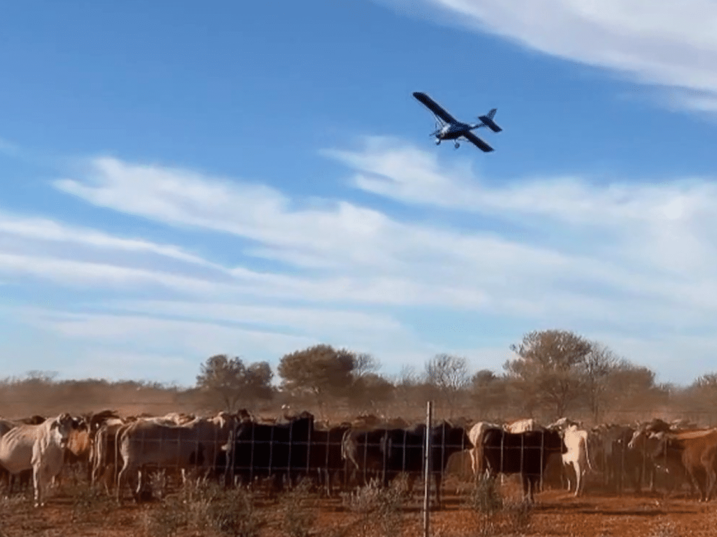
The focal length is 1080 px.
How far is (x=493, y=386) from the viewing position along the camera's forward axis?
6362 centimetres

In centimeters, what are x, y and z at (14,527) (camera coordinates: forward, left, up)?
(1721, 542, -408)

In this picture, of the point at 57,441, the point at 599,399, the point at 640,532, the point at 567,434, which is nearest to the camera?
the point at 640,532

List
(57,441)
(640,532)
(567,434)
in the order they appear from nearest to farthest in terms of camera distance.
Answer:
1. (640,532)
2. (57,441)
3. (567,434)

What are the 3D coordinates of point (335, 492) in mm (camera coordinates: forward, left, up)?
(23647, 507, -4900)

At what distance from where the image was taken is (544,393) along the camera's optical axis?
2285 inches

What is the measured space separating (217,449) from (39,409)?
50423 millimetres

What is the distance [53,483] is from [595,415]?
3172cm

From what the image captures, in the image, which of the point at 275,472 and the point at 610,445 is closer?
the point at 275,472

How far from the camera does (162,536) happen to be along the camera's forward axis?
14967 mm

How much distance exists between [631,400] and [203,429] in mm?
54469

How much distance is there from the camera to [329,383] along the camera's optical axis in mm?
64255

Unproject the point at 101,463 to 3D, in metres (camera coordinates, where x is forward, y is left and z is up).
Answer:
(23.29, 5.48, -4.17)

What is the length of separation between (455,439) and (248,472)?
4.66 m

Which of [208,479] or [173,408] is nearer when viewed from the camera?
[208,479]

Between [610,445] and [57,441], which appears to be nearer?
[57,441]

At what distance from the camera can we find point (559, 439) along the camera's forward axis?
83.7 ft

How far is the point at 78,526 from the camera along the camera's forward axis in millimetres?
17579

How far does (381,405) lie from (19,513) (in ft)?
158

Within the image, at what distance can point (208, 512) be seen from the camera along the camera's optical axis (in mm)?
15398

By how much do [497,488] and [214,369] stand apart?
50.1 meters

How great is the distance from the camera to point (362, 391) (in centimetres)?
6545

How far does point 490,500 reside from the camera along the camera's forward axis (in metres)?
17.1
